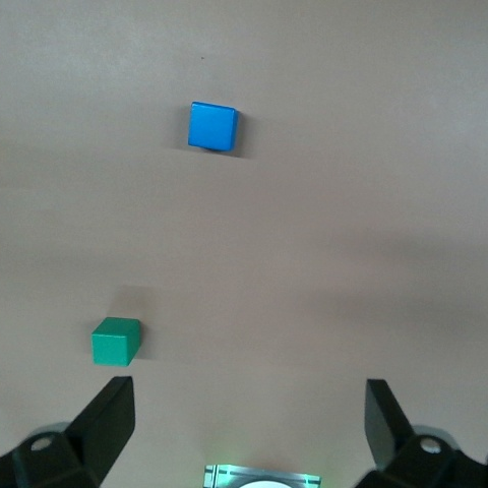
- If the arm adds an item to the left end of the row formed by the green cube at 116,338 and the blue block at 212,122, which one does it go next to, the green cube at 116,338 or the blue block at 212,122?
= the green cube
- To slide the green cube at 116,338 away from the centre of the photo, which side of it should I push, left or right?
= right
